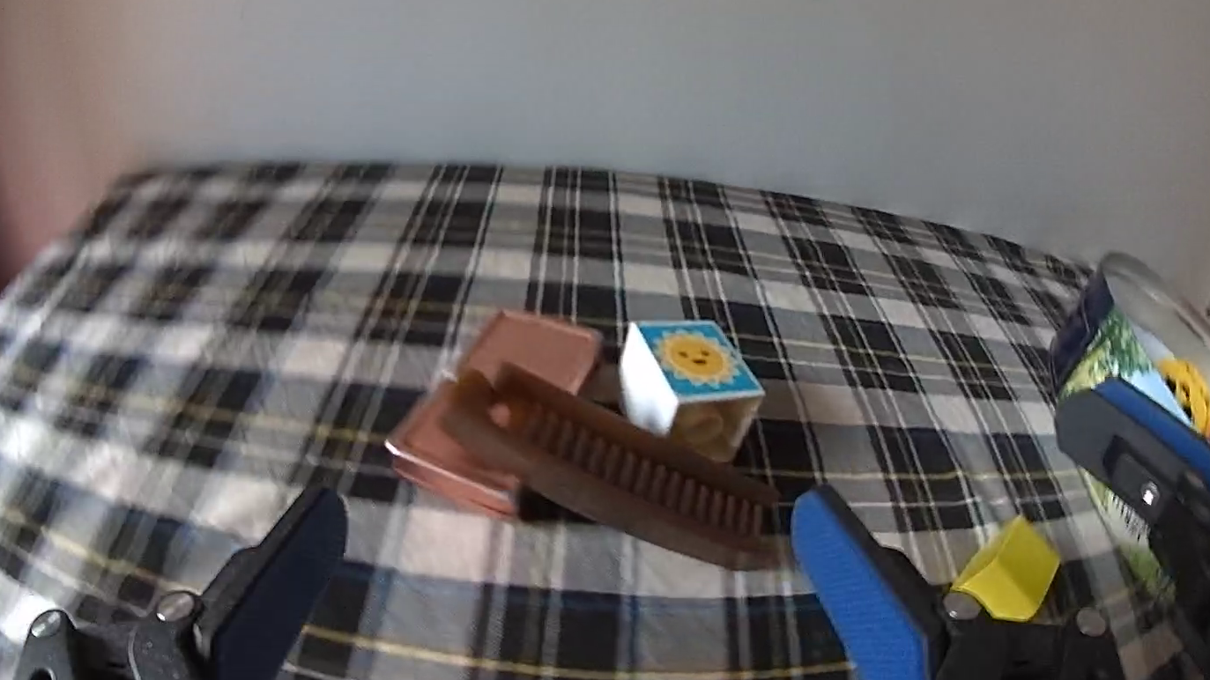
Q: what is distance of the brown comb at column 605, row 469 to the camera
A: About 13.6cm.
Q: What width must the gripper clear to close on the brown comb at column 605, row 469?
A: Looks like 2.7cm.
